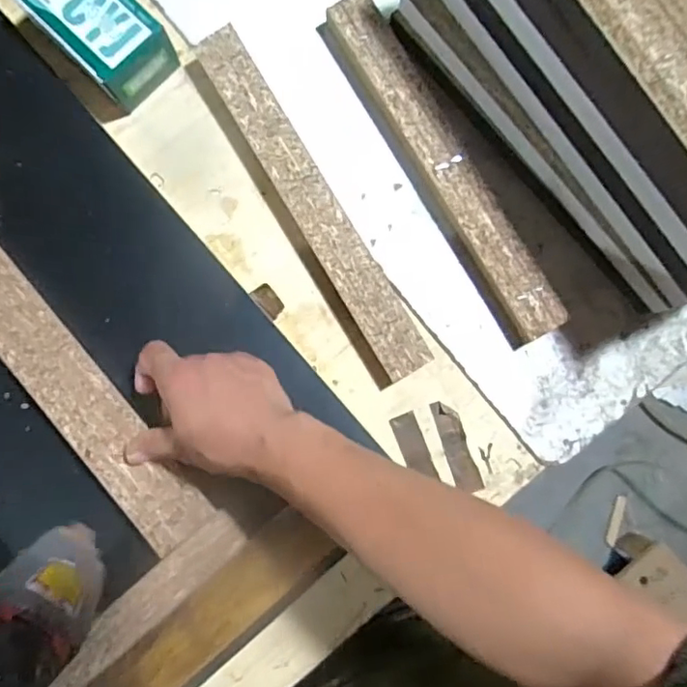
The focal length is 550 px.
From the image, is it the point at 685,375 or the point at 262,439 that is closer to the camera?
the point at 262,439

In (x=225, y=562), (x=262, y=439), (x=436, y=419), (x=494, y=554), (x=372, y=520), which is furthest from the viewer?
(x=436, y=419)

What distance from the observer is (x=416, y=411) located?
17.10 inches

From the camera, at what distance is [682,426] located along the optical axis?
128.2 centimetres

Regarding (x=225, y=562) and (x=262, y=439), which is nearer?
(x=262, y=439)

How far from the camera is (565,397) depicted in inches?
17.01

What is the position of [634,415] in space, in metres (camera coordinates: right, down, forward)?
(0.696, 0.171, 1.305)

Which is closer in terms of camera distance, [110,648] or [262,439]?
[262,439]

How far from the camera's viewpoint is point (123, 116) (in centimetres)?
45.7

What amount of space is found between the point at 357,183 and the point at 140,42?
19.2 centimetres

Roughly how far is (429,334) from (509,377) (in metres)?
0.072

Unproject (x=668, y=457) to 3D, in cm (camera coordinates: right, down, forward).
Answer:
(76.6, 26.9, 128.6)

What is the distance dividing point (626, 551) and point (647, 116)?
3.774 ft

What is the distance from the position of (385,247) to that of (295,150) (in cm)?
10.4

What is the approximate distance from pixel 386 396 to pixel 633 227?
21.5 centimetres

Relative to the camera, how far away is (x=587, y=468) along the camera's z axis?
1.336m

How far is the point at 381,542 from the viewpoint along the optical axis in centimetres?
27.4

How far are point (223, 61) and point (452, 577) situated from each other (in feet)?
1.335

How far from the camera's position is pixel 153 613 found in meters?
0.388

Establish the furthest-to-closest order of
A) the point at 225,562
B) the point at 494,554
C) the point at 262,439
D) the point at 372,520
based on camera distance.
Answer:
the point at 225,562 > the point at 262,439 > the point at 372,520 > the point at 494,554

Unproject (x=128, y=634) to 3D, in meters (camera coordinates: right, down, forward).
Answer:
(-0.151, 0.205, 0.386)

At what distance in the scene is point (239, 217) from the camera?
44.7cm

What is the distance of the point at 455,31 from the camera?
0.408 meters
